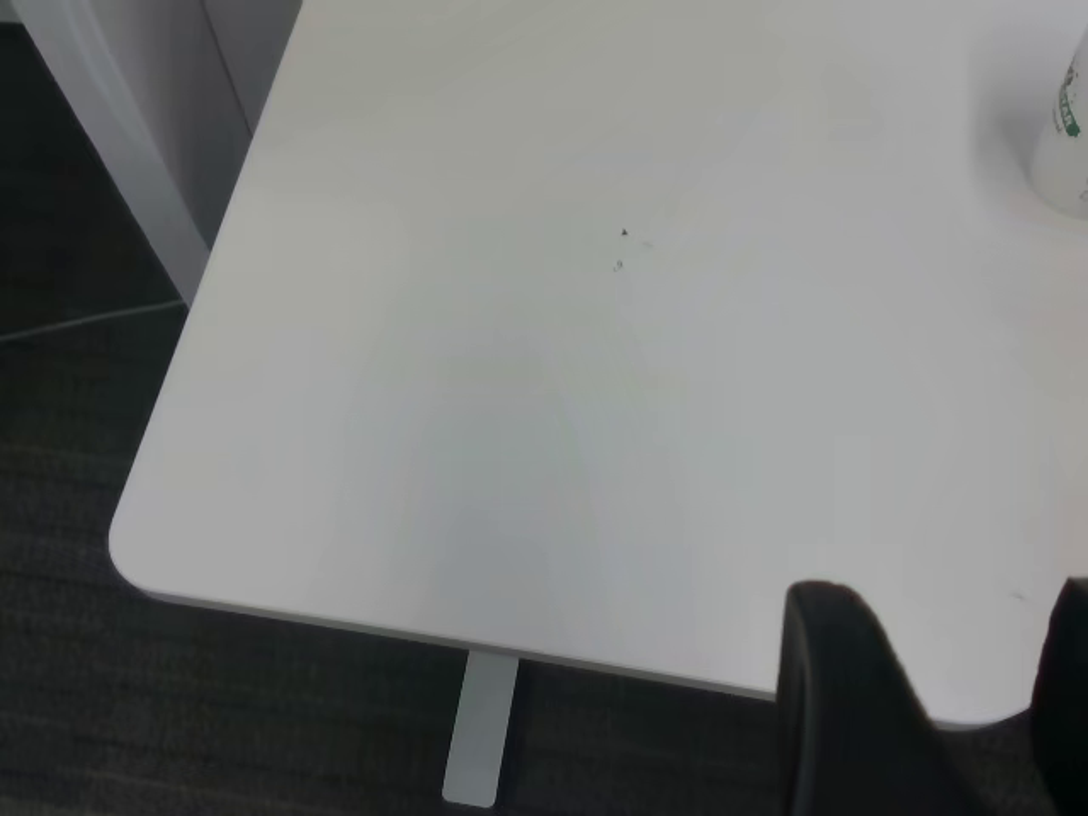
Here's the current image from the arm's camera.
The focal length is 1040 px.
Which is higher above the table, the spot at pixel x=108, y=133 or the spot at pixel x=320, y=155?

the spot at pixel x=108, y=133

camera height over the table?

47.3 cm

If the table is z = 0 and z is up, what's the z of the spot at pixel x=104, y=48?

10.3 cm

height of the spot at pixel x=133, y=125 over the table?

5.2 cm

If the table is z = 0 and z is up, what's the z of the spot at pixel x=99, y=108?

6.8 cm

